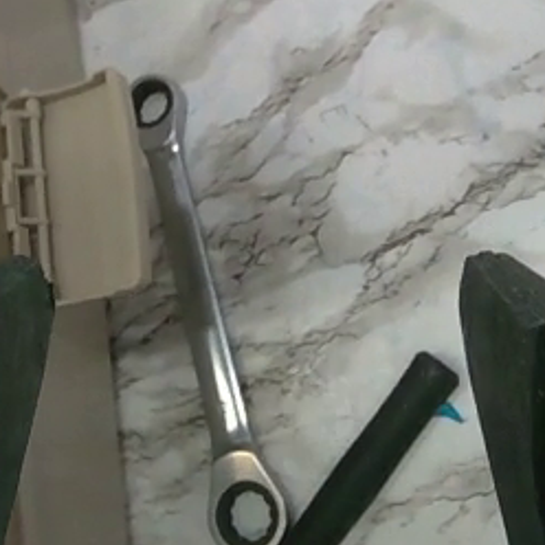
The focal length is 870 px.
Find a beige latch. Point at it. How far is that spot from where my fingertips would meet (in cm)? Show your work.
Where the fingertips would meet: pixel (254, 277), depth ≈ 14.9 cm
Beige latch: pixel (71, 174), depth ≈ 34.2 cm
Forward = object depth - fingertip depth = 34.2 - 14.9 = 19.3 cm
Right of the fingertips ≈ -8.0 cm
Down from the fingertips ≈ -1.5 cm
Straight-line distance = sqrt(forward^2 + right^2 + down^2) = sqrt(19.3^2 + (-8.0)^2 + (-1.5)^2) = 20.9 cm
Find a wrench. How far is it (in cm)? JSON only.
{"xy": [159, 102], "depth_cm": 44.0}
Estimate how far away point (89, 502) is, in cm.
35.3
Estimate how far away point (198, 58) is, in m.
0.444
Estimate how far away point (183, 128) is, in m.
0.434
